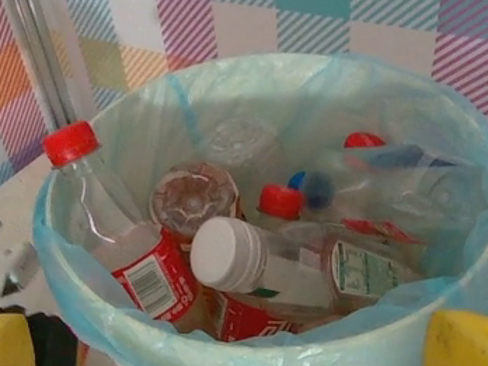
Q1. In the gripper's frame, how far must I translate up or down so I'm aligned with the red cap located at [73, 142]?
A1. 72 mm down

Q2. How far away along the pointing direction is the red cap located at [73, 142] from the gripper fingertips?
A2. About 214 mm

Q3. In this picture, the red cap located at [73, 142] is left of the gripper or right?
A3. Left

